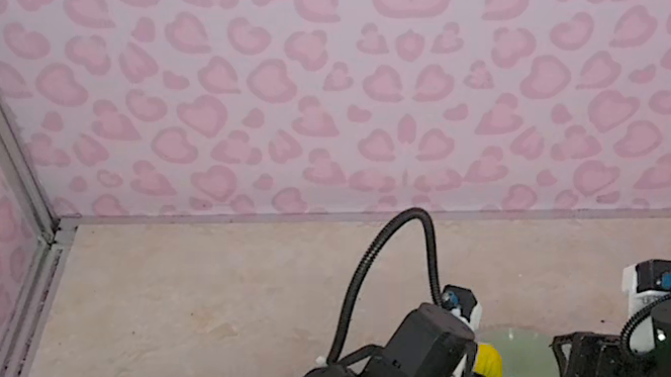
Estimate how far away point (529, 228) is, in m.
1.23
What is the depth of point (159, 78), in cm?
107.1
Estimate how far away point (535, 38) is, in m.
1.04
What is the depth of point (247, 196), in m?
1.24
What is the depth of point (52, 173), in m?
1.20
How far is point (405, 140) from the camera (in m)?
1.16
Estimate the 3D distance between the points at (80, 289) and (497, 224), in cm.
66.8
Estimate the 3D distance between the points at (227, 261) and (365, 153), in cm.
27.7
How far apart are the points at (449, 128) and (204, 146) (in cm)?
37.5
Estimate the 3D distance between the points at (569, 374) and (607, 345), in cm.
4.9
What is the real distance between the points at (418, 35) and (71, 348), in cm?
65.8
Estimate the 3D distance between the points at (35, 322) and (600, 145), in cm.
90.4
